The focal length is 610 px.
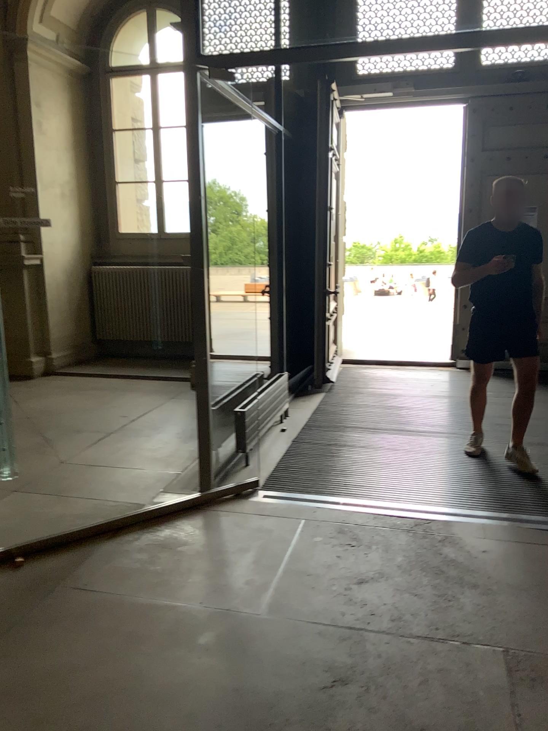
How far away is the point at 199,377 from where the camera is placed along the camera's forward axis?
133 inches

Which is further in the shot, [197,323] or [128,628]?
[197,323]

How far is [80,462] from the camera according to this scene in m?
3.98

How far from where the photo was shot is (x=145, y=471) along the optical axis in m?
3.84

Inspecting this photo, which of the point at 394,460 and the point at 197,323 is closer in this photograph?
the point at 197,323

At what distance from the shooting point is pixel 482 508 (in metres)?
3.26

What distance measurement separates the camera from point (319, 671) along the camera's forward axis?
6.68 feet

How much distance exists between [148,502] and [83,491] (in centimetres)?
43

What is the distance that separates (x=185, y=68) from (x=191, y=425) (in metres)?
2.55

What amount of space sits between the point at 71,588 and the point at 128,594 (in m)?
0.25

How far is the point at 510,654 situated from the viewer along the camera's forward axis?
2.12 meters

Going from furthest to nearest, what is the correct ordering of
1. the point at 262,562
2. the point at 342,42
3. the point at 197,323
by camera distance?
the point at 197,323
the point at 342,42
the point at 262,562

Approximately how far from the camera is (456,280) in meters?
3.86

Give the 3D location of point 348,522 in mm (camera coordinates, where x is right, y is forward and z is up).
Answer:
(376, 3117, -820)

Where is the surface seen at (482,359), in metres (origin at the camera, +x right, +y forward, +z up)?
(1.36, 3.96, 0.02)

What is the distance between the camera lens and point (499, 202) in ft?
11.9

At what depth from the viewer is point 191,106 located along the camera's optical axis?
124 inches

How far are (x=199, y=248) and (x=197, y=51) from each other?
100 cm

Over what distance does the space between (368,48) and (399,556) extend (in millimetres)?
2411

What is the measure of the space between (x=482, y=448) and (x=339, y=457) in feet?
3.27

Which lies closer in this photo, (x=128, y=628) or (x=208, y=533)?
(x=128, y=628)

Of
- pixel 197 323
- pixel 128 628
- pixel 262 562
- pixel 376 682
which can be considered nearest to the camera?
pixel 376 682

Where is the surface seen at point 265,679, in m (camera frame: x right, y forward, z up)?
(-0.03, 2.00, -1.04)
